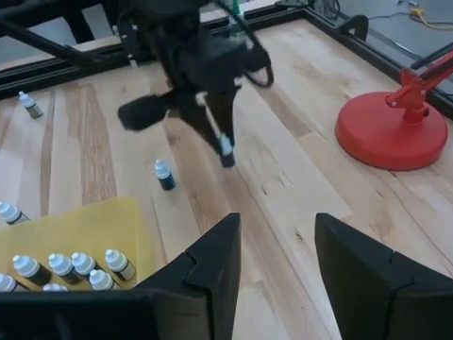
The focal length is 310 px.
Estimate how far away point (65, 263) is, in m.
0.308
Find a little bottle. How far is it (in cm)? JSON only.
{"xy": [117, 261], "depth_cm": 31.1}
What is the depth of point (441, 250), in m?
0.321
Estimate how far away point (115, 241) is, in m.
0.362
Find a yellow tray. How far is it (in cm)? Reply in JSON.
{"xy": [102, 227], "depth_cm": 34.4}
